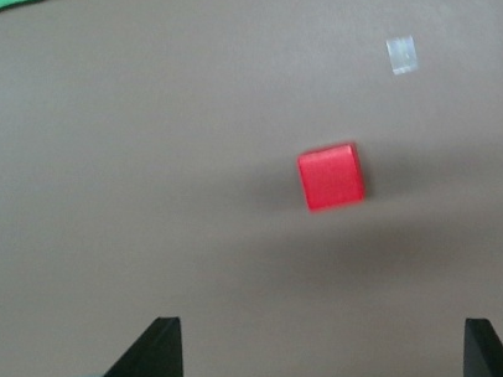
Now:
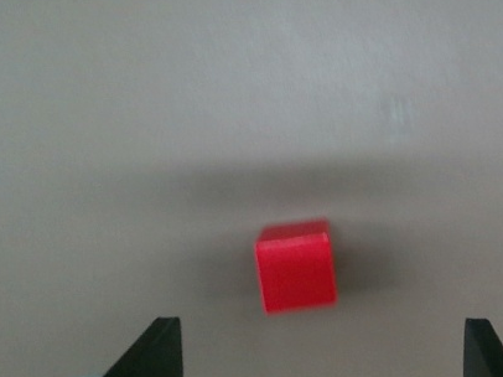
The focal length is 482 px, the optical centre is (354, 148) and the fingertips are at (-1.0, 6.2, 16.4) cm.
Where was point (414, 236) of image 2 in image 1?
[426, 147]
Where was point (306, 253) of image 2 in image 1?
[336, 162]
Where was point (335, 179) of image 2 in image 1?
[357, 108]
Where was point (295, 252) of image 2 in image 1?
[327, 162]
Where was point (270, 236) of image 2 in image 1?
[308, 153]
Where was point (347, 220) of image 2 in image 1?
[371, 140]
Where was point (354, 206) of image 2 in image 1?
[376, 129]
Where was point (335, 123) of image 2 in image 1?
[352, 63]
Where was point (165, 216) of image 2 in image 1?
[229, 148]
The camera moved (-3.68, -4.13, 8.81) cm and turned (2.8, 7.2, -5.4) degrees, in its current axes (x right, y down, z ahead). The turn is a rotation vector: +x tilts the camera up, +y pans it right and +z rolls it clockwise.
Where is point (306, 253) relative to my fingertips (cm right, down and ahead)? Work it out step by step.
In image 1: (336, 162)
Lens distortion: small
With the camera's turn undone = (336, 162) rotated by (-2.8, -7.2, 5.4) degrees = (272, 181)
Shift in y = 181 - 253 = -72 px
Pixels from centre = 181 - 148 = 33 px
Depth = (focal length * move down - pixels from centre * move ahead) / shift = (482 * (-4.13) - 33 * 8.81) / (-72) = (-1990.66 - 290.73) / (-72) = -2281.39 / (-72) = 31.7 cm
Right of the camera = (x - centre x) * depth / focal length = (306 - 354) * 31.7 / 482 = -3.2 cm
Down from the camera = (y - centre y) * depth / focal length = (253 - 148) * 31.7 / 482 = 6.9 cm
From the fingertips = (right, down, depth) - fingertips = (-3.2, 6.9, 31.7) - (-1.0, 6.2, 16.4) = (-2.2, 0.7, 15.3) cm
Is that point where the fingertips would close? no
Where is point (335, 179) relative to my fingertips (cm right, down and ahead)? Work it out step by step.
In image 1: (357, 108)
Lens distortion: small
With the camera's turn undone = (357, 108) rotated by (-2.8, -7.2, 5.4) degrees = (299, 129)
Shift in y = 129 - 179 = -50 px
Pixels from centre = 129 - 148 = -19 px
Depth = (focal length * move down - pixels from centre * move ahead) / shift = (482 * (-4.13) - (-19) * 8.81) / (-50) = (-1990.66 - (-167.39)) / (-50) = -1823.27 / (-50) = 36.5 cm
Right of the camera = (x - centre x) * depth / focal length = (335 - 354) * 36.5 / 482 = -1.4 cm
Down from the camera = (y - centre y) * depth / focal length = (179 - 148) * 36.5 / 482 = 2.3 cm
From the fingertips = (right, down, depth) - fingertips = (-1.4, 2.3, 36.5) - (-1.0, 6.2, 16.4) = (-0.4, -3.9, 20.1) cm
Is that point where the fingertips would close? no
